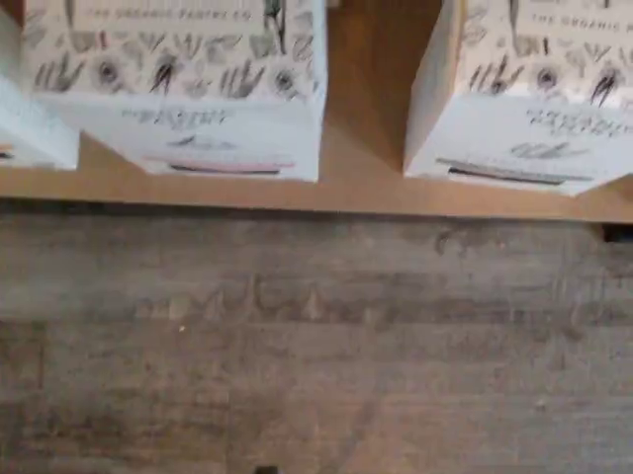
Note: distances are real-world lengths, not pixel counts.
From the point at x=148, y=423 to the point at x=456, y=88 it is 363 mm.
Relative to the camera, the point at x=148, y=423 sits at a depth of 474 mm.
Between the point at x=456, y=88 and the point at x=263, y=284, the object deeper in the scene is the point at x=263, y=284.
Of the point at x=305, y=69 and the point at x=439, y=159, the camera is closer to the point at x=305, y=69.
Seen from the camera, the point at x=316, y=74 lies at a depth of 241 mm.
The camera sees the point at x=529, y=104 at a depth of 246 mm.
The distance separating the point at x=439, y=159 and the point at x=316, y=74 is roughly 138 mm.
